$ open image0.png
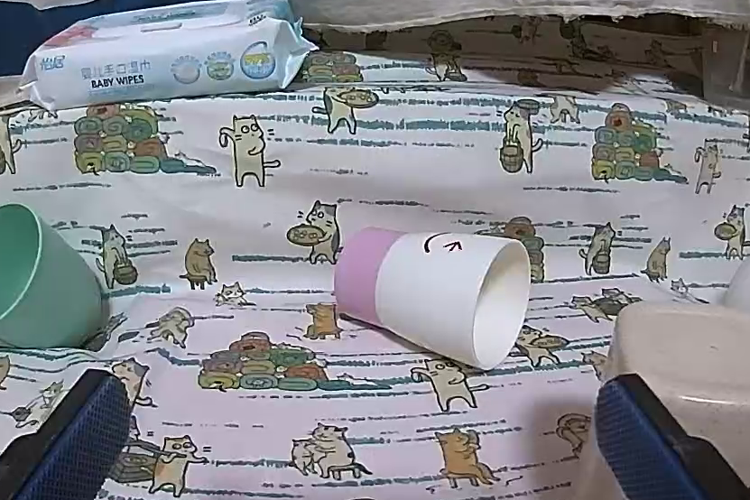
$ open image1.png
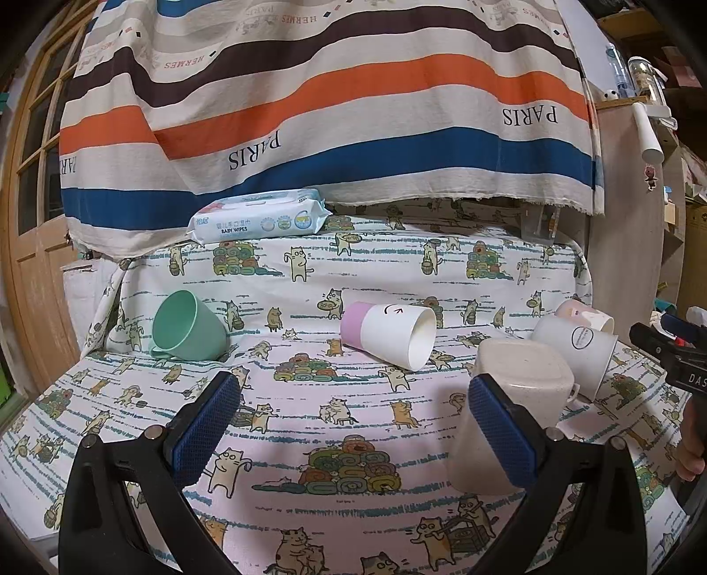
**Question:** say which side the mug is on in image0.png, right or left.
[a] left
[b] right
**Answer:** a

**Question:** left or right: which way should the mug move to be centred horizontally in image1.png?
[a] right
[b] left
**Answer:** a

